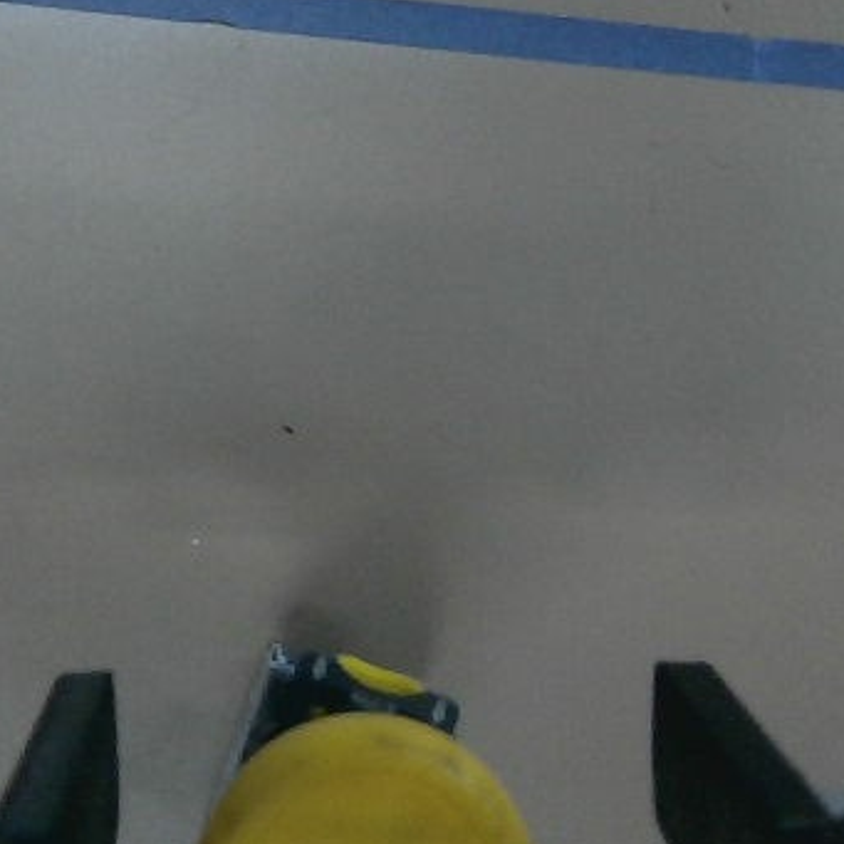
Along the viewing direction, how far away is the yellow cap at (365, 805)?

Approximately 6.5 in

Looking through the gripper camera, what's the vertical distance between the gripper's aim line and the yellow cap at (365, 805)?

Down: 0.5 in

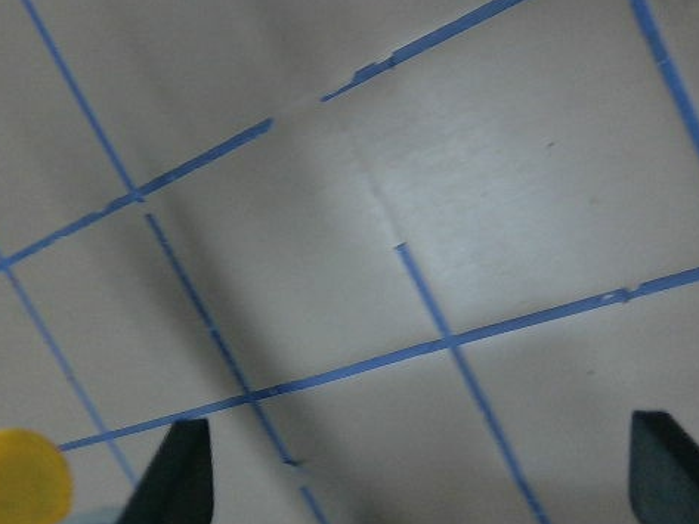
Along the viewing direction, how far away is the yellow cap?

Approximately 10.0 in

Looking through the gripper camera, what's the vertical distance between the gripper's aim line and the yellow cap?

Down: 2.4 in

